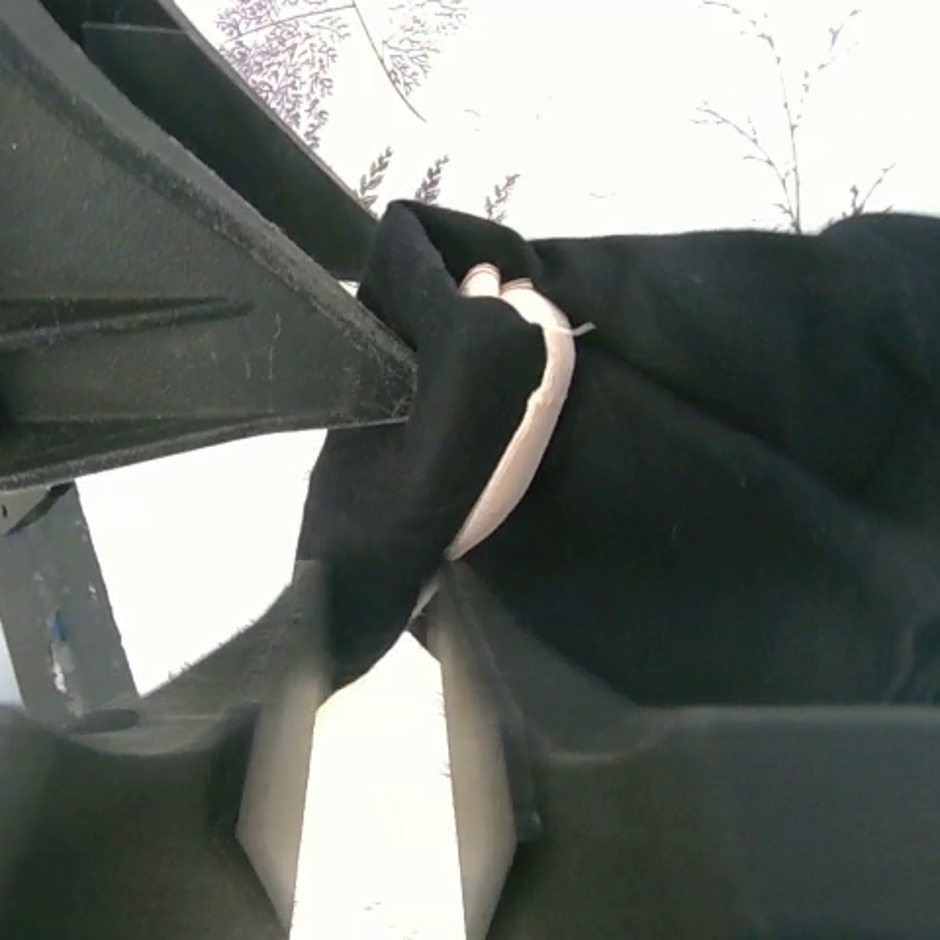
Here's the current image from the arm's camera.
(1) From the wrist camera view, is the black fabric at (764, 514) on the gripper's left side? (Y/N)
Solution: N
